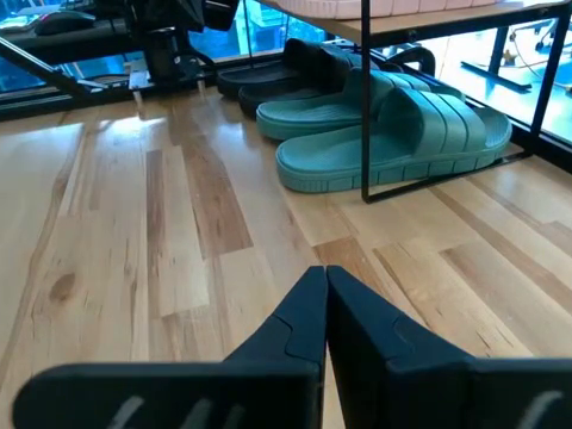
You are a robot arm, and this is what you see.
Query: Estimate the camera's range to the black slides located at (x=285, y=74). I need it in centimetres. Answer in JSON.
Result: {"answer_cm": 59.9}
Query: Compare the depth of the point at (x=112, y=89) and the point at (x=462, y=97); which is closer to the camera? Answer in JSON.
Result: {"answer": "point at (x=462, y=97)"}
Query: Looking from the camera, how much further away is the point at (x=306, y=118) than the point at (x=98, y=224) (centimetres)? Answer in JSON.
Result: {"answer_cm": 9.9}
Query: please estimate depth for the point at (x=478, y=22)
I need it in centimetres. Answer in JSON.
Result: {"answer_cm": 29.8}
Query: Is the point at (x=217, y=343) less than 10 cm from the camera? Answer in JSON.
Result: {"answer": false}
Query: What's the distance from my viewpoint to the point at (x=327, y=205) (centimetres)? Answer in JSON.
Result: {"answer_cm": 36.6}
